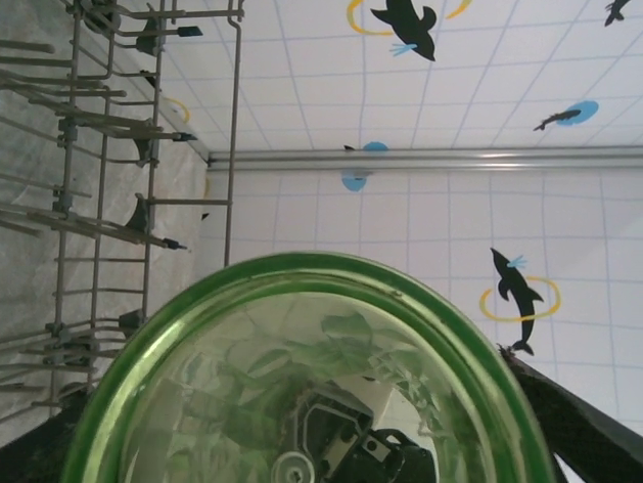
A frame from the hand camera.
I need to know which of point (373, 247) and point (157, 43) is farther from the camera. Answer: Point (373, 247)
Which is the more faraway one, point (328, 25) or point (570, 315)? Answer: Point (570, 315)
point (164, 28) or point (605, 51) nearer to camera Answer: Point (164, 28)
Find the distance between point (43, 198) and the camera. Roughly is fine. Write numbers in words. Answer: Thirty-five centimetres
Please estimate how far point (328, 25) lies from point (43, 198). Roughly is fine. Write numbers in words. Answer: Thirty-four centimetres
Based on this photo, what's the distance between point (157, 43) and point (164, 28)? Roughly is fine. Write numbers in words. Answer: Two centimetres
